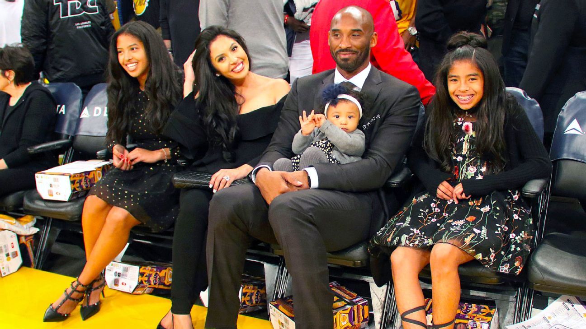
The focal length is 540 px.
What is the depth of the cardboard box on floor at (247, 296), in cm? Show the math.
Endpoints: (199, 295), (266, 295)
Physical size ≈ 35.7 cm
Apparent size = 266 - 199 = 67 px
Depth = focal length * physical size / apparent size = 540 * 35.7 / 67 = 287.7 cm
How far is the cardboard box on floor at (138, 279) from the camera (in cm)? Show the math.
Endpoints: (104, 278), (171, 279)
Physical size ≈ 38.9 cm
Apparent size = sqrt((171 - 104)^2 + (279 - 278)^2) = 67 px
Depth = focal length * physical size / apparent size = 540 * 38.9 / 67 = 313.5 cm
